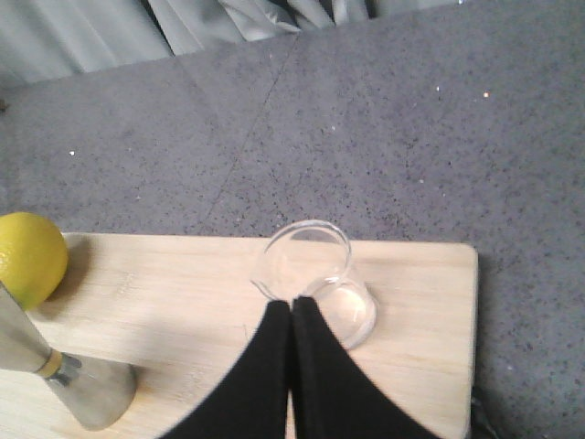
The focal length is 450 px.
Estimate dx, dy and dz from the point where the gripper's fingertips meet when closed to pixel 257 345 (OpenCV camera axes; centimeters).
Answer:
(-0.8, -0.5, -2.8)

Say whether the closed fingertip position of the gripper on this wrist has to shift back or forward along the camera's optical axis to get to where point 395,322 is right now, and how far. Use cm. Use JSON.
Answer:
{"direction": "forward", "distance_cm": 12.6}

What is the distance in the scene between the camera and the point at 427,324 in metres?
0.237

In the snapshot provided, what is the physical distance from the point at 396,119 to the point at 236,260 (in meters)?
0.183

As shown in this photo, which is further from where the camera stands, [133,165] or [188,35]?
[188,35]

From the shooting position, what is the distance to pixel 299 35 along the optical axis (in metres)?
0.545

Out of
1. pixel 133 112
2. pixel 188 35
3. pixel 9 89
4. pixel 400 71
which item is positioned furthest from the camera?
pixel 9 89

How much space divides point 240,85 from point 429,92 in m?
0.222

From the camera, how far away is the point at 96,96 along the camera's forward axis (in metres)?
0.639

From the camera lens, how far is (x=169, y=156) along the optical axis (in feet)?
1.537

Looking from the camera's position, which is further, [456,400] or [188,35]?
[188,35]

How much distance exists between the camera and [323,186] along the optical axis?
36.0 cm

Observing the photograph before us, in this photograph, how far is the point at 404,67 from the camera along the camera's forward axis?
1.401ft

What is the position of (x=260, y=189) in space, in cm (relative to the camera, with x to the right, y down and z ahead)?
(-3.1, -1.7, 38.4)

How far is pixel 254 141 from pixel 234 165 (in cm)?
3.5

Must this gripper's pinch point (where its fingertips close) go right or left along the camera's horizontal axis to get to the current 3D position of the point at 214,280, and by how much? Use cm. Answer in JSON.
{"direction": "left", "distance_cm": 5.7}

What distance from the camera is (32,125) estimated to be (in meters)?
0.651

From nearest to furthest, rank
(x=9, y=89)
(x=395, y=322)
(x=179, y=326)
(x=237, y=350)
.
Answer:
(x=395, y=322) → (x=237, y=350) → (x=179, y=326) → (x=9, y=89)

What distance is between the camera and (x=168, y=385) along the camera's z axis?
26.8 centimetres

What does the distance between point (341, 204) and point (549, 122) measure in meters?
0.158

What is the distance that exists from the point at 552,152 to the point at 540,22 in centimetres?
16.6

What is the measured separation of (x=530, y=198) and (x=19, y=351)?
0.301m

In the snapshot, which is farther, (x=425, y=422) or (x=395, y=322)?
(x=395, y=322)

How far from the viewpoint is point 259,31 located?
1.885ft

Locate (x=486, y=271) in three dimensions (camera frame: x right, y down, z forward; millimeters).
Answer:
(112, 36, 264)

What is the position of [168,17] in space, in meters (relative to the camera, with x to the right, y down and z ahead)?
(-0.168, -0.253, 0.595)

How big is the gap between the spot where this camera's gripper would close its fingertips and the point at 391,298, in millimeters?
148
